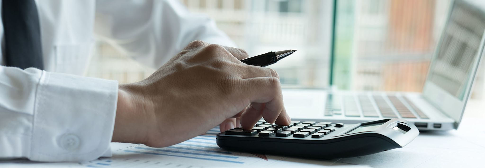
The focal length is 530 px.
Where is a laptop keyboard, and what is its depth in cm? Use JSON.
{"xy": [372, 106], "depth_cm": 73.6}
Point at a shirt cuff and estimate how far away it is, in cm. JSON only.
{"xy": [73, 118], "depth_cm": 42.9}
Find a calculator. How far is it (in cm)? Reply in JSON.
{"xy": [320, 139], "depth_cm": 44.4}
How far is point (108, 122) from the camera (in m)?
0.43
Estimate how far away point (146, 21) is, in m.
0.95
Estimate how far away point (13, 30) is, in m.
0.67
